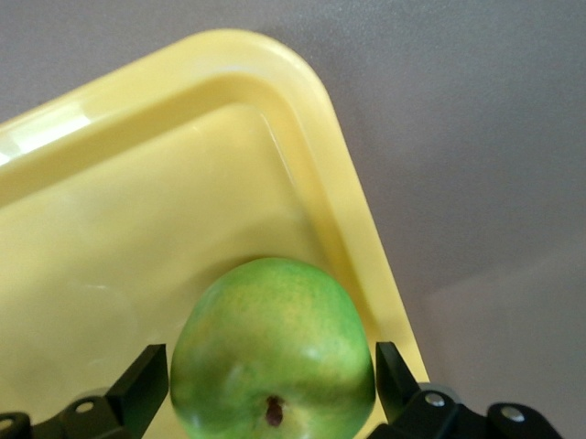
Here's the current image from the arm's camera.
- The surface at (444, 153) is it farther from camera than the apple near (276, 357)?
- yes
